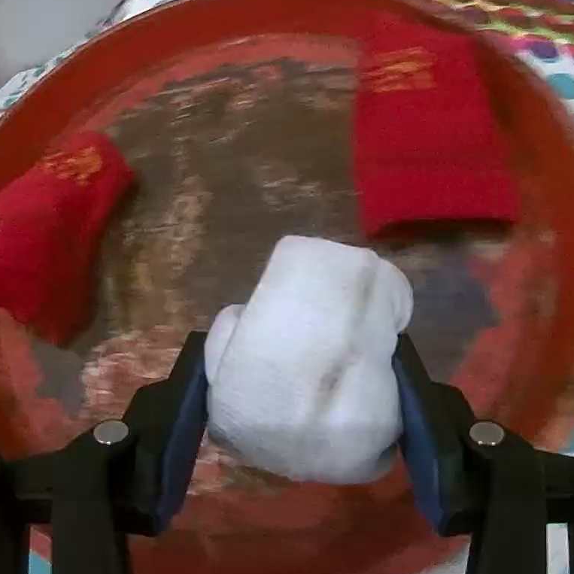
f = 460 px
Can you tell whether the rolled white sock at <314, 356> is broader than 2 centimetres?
yep
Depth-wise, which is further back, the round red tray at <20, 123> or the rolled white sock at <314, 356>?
round red tray
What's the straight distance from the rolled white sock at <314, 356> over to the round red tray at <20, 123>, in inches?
9.6
